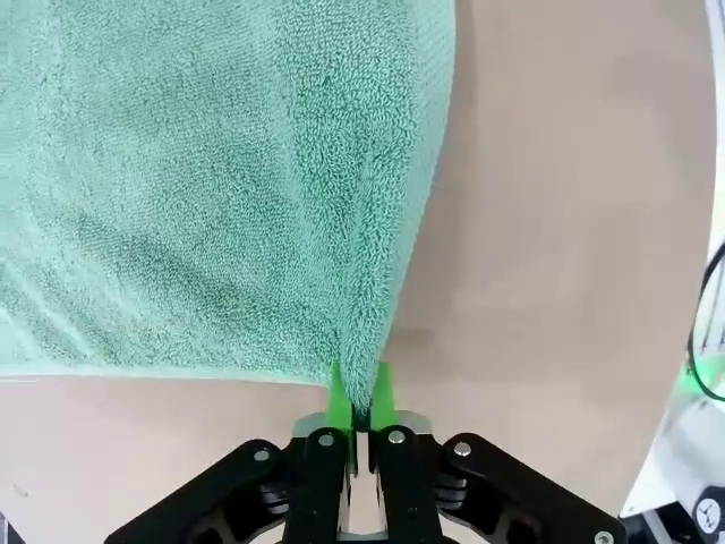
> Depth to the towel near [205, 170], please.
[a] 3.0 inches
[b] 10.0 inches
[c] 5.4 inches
c
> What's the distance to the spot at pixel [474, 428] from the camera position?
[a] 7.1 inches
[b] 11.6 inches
a
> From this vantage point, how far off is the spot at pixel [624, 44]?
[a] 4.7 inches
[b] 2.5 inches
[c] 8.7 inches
a
